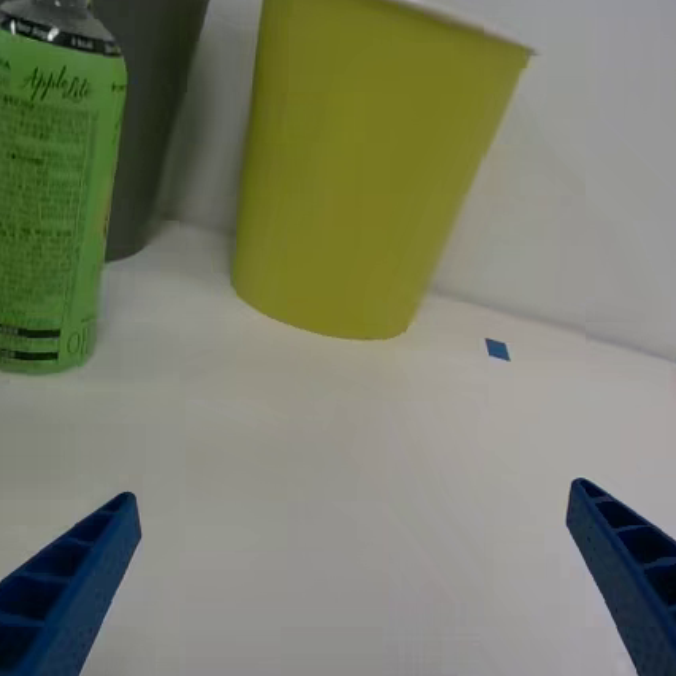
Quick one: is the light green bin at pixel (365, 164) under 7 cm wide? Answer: no
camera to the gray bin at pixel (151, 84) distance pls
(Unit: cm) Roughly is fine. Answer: About 43 cm.
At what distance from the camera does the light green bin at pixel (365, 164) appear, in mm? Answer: It's roughly 407 mm from the lens.
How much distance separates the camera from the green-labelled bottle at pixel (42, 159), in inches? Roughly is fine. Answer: That's 11 in.
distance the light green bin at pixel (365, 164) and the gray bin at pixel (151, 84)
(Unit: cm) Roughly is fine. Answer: Close to 16 cm.
